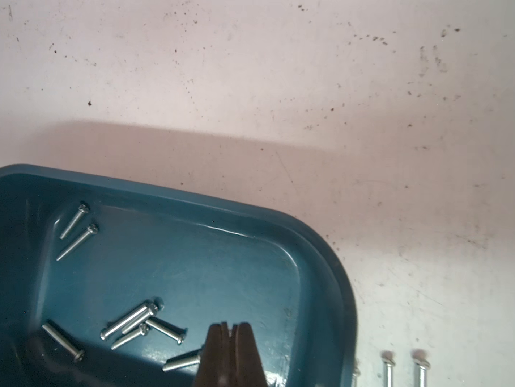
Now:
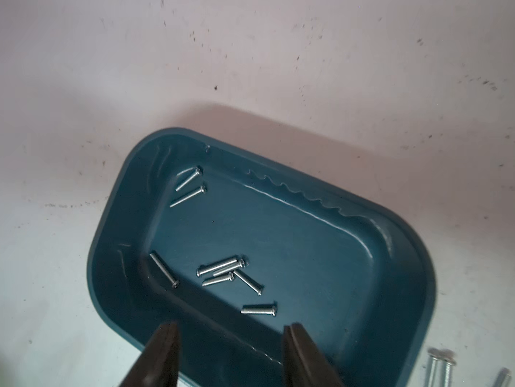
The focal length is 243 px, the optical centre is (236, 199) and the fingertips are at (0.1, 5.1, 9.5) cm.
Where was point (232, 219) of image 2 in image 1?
[135, 256]
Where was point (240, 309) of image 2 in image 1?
[162, 366]
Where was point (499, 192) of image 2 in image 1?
[413, 156]
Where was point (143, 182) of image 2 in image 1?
[21, 236]
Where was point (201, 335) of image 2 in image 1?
out of view
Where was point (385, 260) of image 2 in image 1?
[310, 264]
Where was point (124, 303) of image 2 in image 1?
out of view
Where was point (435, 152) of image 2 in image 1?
[340, 126]
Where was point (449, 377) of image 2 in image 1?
[424, 382]
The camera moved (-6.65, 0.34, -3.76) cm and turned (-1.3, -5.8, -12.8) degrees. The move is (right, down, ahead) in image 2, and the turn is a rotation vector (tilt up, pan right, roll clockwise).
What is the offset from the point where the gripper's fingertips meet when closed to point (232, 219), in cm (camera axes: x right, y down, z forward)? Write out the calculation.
Match in image 1: (135, 256)
Lens distortion: small
Corrected for the turn = (135, 256) rotated by (1.3, 5.8, 12.8) degrees = (154, 228)
Parallax in x = 154 - 232 = -78 px
Pixels from centre = 154 - 236 = -82 px
Depth = (focal length * move right - pixels from centre * move ahead) / parallax = (243 * (-6.65) - (-82) * (-3.76)) / (-78) = (-1615.95 - 308.32) / (-78) = -1924.27 / (-78) = 24.7 cm
Right of the camera ~ -0.3 cm
Down from the camera ~ 1.8 cm
From the fingertips = (right, down, depth) - fingertips = (-0.3, 1.8, 24.7) - (0.1, 5.1, 9.5) = (-0.4, -3.3, 15.2) cm
Would the fingertips close on that exact spot? no
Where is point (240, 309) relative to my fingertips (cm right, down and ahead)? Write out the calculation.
Match in image 1: (162, 366)
Lens distortion: small
Corrected for the turn = (162, 366) rotated by (1.3, 5.8, 12.8) degrees = (156, 336)
Parallax in x = 156 - 240 = -84 px
Pixels from centre = 156 - 236 = -80 px
Depth = (focal length * move right - pixels from centre * move ahead) / parallax = (243 * (-6.65) - (-80) * (-3.76)) / (-84) = (-1615.95 - 300.8) / (-84) = -1916.75 / (-84) = 22.8 cm
Right of the camera ~ 0.4 cm
Down from the camera ~ 9.7 cm
From the fingertips = (right, down, depth) - fingertips = (0.4, 9.7, 22.8) - (0.1, 5.1, 9.5) = (0.3, 4.6, 13.3) cm
Would the fingertips close on that exact spot? no
